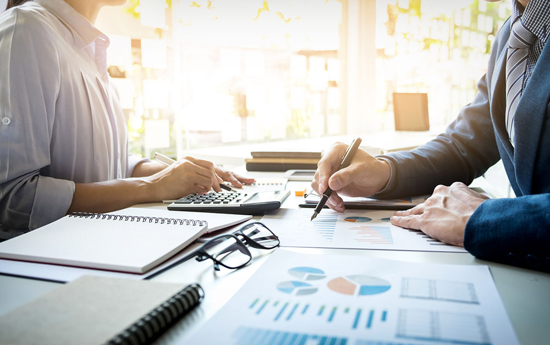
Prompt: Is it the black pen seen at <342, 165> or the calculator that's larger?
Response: The calculator.

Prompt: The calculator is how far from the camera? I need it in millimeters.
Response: Approximately 838 millimeters.

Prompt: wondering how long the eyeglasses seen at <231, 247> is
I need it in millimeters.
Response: Approximately 152 millimeters.

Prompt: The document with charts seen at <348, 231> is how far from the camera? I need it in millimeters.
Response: Approximately 743 millimeters.

